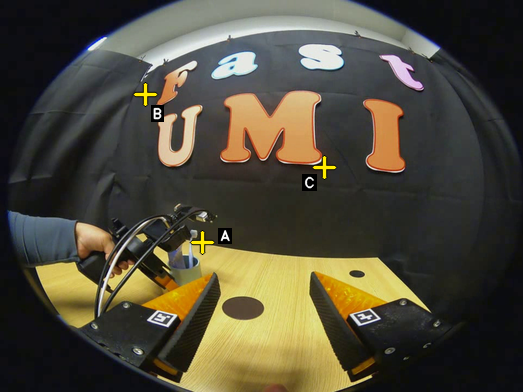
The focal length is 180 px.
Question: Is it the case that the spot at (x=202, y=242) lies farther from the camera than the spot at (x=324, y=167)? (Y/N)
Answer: Y

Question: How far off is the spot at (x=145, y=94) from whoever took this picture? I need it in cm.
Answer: 71.5 cm

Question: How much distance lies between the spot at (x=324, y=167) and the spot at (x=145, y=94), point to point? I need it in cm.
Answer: 110.5 cm

